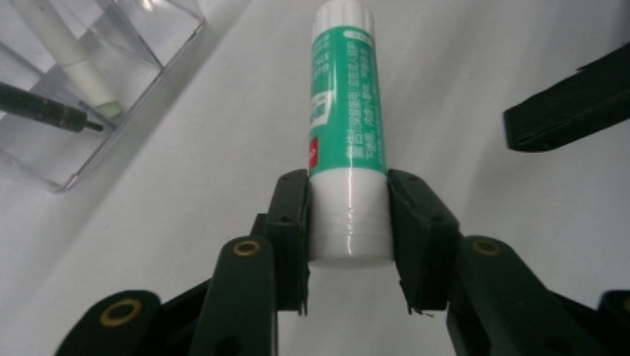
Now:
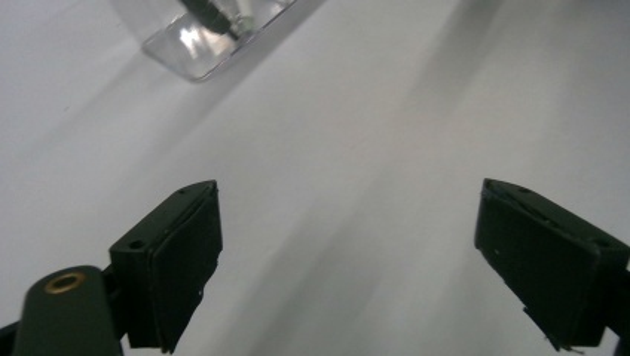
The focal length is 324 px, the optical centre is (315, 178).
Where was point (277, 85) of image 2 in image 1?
[157, 186]
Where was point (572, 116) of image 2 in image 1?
[477, 202]
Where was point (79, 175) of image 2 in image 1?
out of view
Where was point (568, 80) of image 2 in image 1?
[476, 154]
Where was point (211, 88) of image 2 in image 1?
[80, 197]
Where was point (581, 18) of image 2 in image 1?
[495, 65]
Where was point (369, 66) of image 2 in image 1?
[262, 150]
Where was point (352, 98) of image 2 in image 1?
[243, 199]
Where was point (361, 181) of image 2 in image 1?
hidden
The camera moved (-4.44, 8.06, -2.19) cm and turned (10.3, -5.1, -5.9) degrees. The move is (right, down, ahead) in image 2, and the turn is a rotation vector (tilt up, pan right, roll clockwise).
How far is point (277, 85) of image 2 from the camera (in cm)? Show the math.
Same point in image 1: (157, 186)
Lens distortion: small
Corrected for the turn = (157, 186) rotated by (-10.3, 5.1, 5.9) degrees = (186, 229)
Shift in y = 229 − 85 = 144 px
Pixels from centre = 229 − 178 = 51 px
Depth = (focal length × move down − pixels from centre × move ahead) ÷ shift = (324 × 8.06 − 51 × (-2.19)) ÷ 144 = (2611.44 − (-111.69)) ÷ 144 = 2723.13 ÷ 144 = 18.9 cm
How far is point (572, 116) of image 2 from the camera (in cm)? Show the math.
Same point in image 1: (477, 202)
Lens distortion: small
Corrected for the turn = (477, 202) rotated by (-10.3, 5.1, 5.9) degrees = (515, 285)
Shift in y = 285 − 116 = 169 px
Pixels from centre = 285 − 178 = 107 px
Depth = (focal length × move down − pixels from centre × move ahead) ÷ shift = (324 × 8.06 − 107 × (-2.19)) ÷ 169 = (2611.44 − (-234.33)) ÷ 169 = 2845.77 ÷ 169 = 16.8 cm
